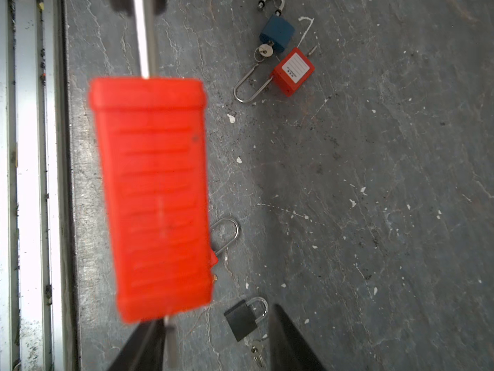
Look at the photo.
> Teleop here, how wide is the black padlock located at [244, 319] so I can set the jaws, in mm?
~35 millimeters
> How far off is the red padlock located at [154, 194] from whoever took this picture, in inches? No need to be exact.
~2 inches
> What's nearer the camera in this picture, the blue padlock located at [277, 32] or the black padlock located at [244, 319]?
the black padlock
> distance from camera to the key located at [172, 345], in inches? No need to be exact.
~3 inches
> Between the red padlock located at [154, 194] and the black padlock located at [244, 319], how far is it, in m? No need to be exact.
~0.27 meters
